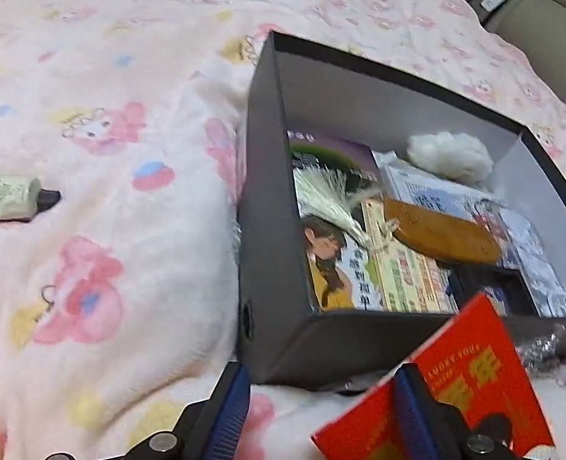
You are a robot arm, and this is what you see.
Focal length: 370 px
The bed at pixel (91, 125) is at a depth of 0.294 m.
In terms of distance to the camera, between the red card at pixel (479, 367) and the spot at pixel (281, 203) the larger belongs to the spot at pixel (281, 203).
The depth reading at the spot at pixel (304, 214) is 0.225 m.
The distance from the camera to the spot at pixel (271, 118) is 0.199 m.
